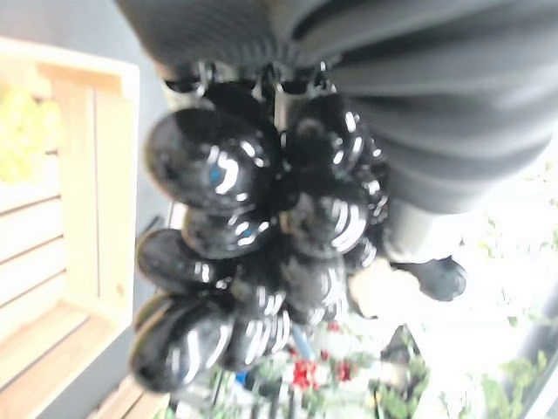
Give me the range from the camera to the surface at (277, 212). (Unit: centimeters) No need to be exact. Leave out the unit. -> 8
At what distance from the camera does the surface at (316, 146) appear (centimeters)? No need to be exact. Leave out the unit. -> 7
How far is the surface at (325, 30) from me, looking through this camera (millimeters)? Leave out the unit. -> 46
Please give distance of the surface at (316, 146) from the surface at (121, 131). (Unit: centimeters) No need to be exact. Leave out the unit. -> 35
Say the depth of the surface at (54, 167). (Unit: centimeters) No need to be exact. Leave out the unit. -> 38
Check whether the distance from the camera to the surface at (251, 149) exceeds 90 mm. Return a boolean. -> False
